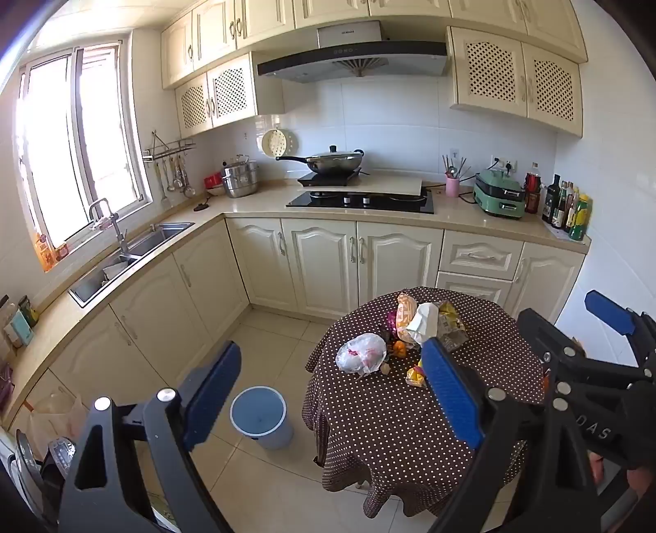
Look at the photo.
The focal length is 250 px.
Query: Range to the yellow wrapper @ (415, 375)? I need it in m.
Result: I'd estimate 0.477 m.
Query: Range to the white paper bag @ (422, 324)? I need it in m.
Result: I'd estimate 0.521 m.
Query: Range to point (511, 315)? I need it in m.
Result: I'd estimate 1.101 m.
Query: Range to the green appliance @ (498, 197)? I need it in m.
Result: I'd estimate 0.950 m.
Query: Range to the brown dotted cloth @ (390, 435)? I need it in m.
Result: I'd estimate 0.400 m.
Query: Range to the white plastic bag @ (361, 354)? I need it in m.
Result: I'd estimate 0.530 m.
